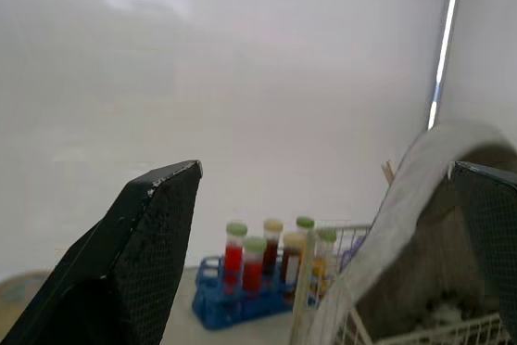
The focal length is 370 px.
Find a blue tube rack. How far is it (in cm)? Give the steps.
Location: (222, 306)
Edges: (196, 292), (284, 294)
Size in pixels = sqrt((284 - 196)^2 + (294 - 292)^2) = 88 px
True size ≈ 14.1 cm
Depth = focal length * true size / size in pixels = 370 * 14.1 / 88 = 59.3 cm
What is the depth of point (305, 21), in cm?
83.7
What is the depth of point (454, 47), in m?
1.012
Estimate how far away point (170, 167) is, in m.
0.094
